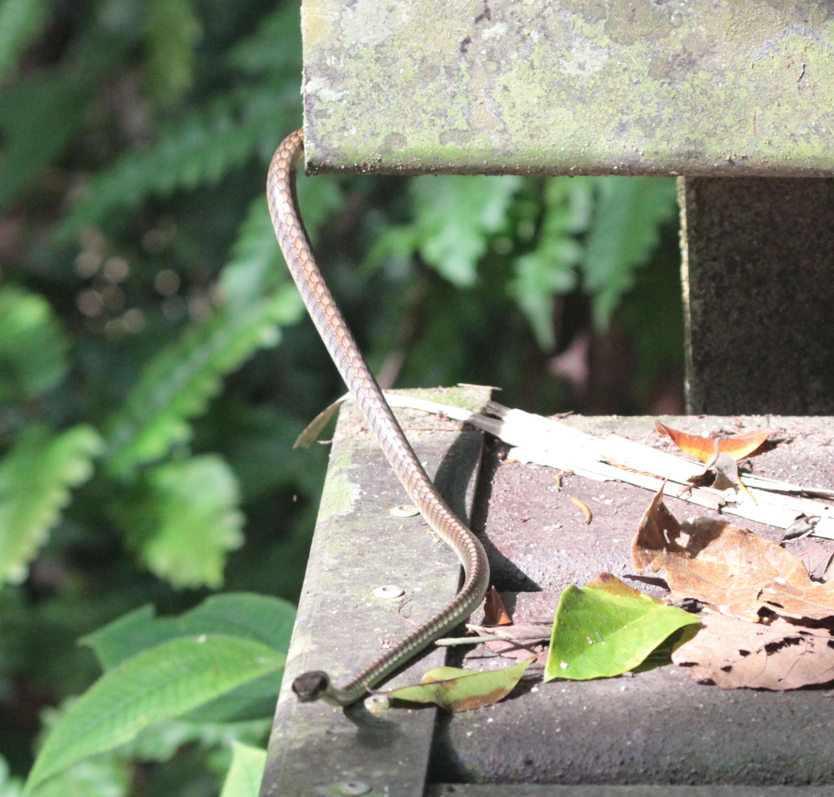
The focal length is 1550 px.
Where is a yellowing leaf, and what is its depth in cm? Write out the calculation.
Pixel: (462, 688)
Endpoints: (377, 693), (520, 678)
Size in the image = √((520 - 377)² + (693 - 678)²) = 144 px
Actual size ≈ 5.7 cm
Depth = focal length · actual size / size in the image = 1550 · 5.7 / 144 = 61.4 cm
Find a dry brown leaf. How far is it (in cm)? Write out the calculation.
Pixel: (709, 444)
Endpoints: (655, 428), (760, 444)
Size in the image = √((760 - 655)² + (444 - 428)²) = 106 px
Actual size ≈ 5.3 cm
Depth = focal length · actual size / size in the image = 1550 · 5.3 / 106 = 77.5 cm
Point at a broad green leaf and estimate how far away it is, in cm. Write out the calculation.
Pixel: (152, 694)
Endpoints: (27, 782), (257, 642)
Size in the image = √((257 - 27)² + (782 - 642)²) = 269 px
Actual size ≈ 14.9 cm
Depth = focal length · actual size / size in the image = 1550 · 14.9 / 269 = 85.9 cm
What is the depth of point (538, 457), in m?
0.78
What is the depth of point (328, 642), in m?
0.64
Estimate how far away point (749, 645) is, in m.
0.62
